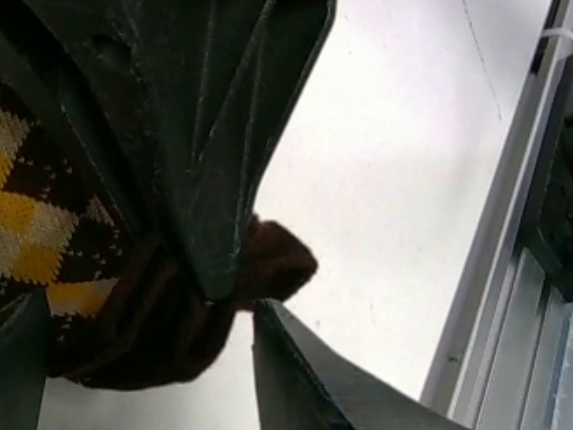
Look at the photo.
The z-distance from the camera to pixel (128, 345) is 15cm.
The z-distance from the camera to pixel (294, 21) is 16cm.
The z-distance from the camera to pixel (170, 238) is 15cm.
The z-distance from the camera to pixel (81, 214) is 19cm.
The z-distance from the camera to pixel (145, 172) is 14cm.
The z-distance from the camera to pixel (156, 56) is 13cm.
